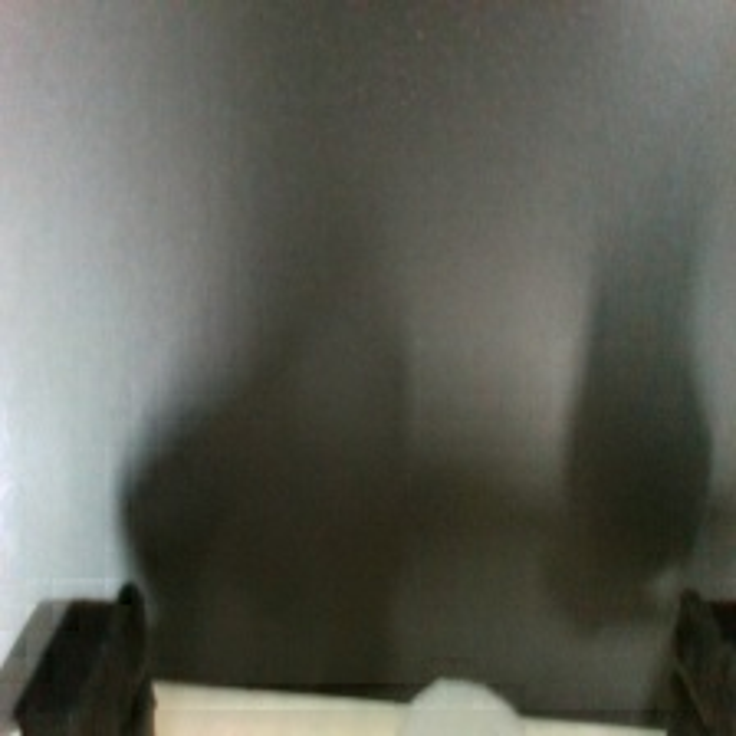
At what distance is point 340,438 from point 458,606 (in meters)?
0.028

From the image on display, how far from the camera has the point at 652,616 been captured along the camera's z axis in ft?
0.303

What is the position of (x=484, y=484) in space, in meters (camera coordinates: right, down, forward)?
(0.018, 0.011, 0.084)

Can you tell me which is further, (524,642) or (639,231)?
(524,642)

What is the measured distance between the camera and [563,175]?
0.230 feet

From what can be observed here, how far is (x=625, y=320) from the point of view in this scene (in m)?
0.076

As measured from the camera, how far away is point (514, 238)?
72mm

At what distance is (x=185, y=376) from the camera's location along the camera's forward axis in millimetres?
77

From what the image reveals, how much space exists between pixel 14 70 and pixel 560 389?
0.255 ft

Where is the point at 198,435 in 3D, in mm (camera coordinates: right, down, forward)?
(-27, 6, 80)

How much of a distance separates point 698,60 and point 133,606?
8.6 cm

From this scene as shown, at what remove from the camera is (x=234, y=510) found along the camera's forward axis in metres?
0.084

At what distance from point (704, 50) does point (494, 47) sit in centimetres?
2.7

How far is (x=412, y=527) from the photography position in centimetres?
8.6

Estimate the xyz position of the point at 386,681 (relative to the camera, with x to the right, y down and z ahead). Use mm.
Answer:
(2, 33, 95)

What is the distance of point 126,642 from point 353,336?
0.125ft

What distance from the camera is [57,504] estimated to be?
8.2cm

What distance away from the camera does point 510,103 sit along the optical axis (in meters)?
0.067
